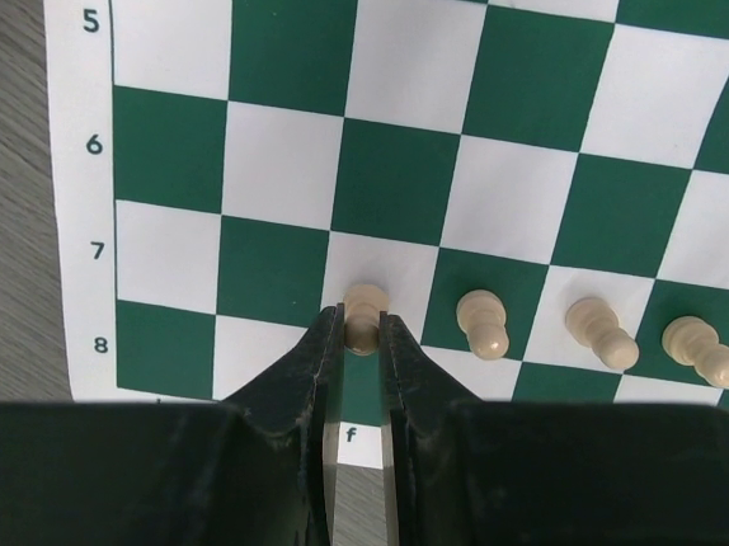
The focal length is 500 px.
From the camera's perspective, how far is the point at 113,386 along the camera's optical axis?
0.632 ft

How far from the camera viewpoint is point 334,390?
101 millimetres

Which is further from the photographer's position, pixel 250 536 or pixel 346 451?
pixel 346 451

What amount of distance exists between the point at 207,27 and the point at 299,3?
0.094 feet

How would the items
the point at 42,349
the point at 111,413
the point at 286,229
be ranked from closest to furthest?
the point at 111,413
the point at 286,229
the point at 42,349

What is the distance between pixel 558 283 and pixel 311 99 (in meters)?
0.10

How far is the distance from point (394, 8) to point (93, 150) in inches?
4.18

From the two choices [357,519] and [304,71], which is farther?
[357,519]

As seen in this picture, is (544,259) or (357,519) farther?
(357,519)

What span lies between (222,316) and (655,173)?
0.498 ft

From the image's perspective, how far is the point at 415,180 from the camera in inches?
6.25

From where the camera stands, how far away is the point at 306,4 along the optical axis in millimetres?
143

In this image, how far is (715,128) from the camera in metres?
0.15

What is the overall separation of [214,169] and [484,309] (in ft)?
0.32

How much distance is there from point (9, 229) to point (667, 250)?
0.23 meters

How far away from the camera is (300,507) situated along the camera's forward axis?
0.197ft

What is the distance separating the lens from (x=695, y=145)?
14.9 cm

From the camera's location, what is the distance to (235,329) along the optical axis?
0.18m

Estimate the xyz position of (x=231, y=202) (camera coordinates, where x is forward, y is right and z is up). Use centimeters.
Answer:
(16.5, -4.4, 2.3)

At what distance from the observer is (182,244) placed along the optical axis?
0.17 m

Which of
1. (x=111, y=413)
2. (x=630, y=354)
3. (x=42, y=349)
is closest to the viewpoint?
(x=111, y=413)

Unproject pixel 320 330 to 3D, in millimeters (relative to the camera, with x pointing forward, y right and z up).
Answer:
(124, -11, -14)

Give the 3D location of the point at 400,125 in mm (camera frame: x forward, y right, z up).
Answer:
(153, 11, 46)
